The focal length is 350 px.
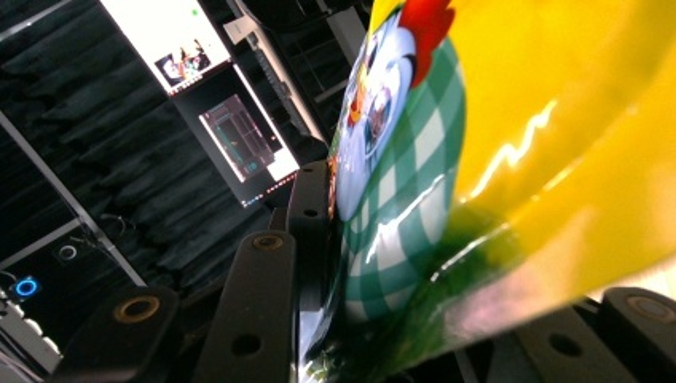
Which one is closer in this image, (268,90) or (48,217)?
(268,90)

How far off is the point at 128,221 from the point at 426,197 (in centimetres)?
270.0

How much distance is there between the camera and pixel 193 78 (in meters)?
1.66

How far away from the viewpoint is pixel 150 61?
63.42 inches

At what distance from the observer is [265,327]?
0.06 metres

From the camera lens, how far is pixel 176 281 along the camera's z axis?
8.239 ft

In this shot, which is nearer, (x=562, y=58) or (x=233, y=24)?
(x=562, y=58)

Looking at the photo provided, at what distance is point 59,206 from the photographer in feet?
7.32

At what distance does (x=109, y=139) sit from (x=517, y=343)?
2.62 m

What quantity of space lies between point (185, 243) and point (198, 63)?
1331 millimetres

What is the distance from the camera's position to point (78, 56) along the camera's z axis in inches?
80.65

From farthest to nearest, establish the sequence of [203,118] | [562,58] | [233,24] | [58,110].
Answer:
1. [58,110]
2. [203,118]
3. [233,24]
4. [562,58]

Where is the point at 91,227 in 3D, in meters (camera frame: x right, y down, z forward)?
(-1.632, 0.234, 2.277)

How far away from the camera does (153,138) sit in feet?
7.30

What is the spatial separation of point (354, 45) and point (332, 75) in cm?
20.6

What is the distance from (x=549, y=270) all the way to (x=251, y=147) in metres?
1.83

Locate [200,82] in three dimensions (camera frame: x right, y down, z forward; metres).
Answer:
(-0.673, -0.536, 1.684)

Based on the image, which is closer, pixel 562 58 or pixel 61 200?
pixel 562 58

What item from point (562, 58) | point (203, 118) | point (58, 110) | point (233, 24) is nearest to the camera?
point (562, 58)

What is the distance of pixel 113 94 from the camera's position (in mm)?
2126

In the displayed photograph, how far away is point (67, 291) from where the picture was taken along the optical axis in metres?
2.36

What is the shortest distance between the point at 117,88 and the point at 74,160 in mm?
547

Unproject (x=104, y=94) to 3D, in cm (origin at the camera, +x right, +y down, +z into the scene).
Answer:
(-144.0, -59.9, 211.9)
